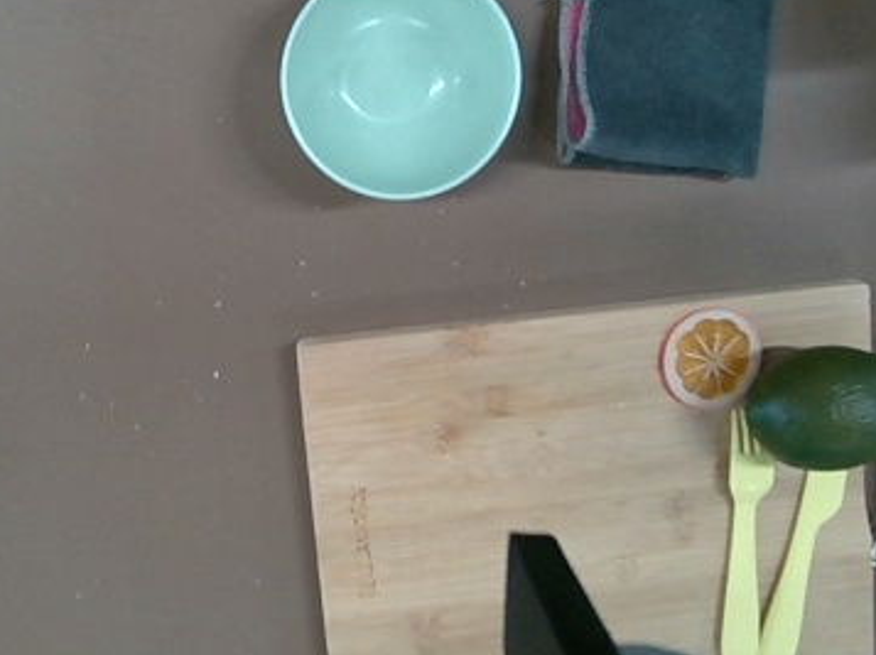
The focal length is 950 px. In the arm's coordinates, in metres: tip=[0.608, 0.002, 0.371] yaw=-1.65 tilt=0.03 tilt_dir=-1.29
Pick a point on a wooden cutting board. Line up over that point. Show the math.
Wooden cutting board: at (452, 437)
Spot straight below the gripper: (255, 246)
Offset right in the picture: about 0.109 m
Offset up in the picture: about -0.110 m
Picture right, in the arm's axes = (cos(yaw), sin(yaw)) = (cos(-1.65), sin(-1.65)) = (-0.079, -0.997)
Picture up, in the arm's axes = (-sin(yaw), cos(yaw)) = (0.997, -0.079)
Move = offset right * picture right + offset up * picture up = 0.109 * (-0.079, -0.997) + (-0.110) * (0.997, -0.079) = (-0.118, -0.100) m
New position = tip + move = (0.608, 0.002) + (-0.118, -0.100) = (0.490, -0.098) m
Distance to move = sqrt((-0.118)^2 + (-0.100)^2) = 0.155 m
Lined up before moving (within 0.02 m)? 0.155 >= 0.02, so no
